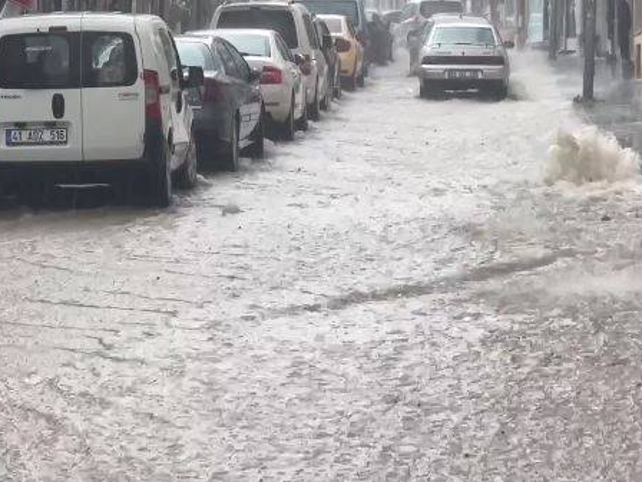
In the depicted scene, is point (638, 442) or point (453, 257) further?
point (453, 257)

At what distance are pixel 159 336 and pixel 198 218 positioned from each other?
208 inches

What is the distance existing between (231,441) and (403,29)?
173ft

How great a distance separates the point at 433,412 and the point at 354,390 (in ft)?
1.81

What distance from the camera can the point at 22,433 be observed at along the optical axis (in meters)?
6.67

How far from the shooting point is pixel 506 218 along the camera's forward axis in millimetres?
13982

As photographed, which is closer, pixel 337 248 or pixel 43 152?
pixel 337 248

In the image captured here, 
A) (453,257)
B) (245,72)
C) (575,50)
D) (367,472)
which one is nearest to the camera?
(367,472)

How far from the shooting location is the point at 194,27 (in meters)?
51.7

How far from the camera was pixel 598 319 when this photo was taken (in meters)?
9.18

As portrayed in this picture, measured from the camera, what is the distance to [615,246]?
483 inches

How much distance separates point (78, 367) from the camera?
7939 mm

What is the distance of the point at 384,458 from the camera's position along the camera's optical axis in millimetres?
6274

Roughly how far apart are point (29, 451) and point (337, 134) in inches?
721

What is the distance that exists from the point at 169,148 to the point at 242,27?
35.8ft

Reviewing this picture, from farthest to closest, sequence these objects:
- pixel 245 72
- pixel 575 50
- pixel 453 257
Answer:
pixel 575 50, pixel 245 72, pixel 453 257

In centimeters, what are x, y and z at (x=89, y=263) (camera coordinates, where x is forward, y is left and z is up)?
(1152, 153, -15)

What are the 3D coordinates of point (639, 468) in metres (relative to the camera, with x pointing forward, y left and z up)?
(6.09, -1.12, -0.80)

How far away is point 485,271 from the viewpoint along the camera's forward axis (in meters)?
11.0

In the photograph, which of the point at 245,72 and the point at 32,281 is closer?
the point at 32,281

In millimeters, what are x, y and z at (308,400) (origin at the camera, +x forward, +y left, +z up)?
(7281, 51, -668)

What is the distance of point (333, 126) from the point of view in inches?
1025

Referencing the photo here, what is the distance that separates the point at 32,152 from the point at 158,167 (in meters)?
1.06
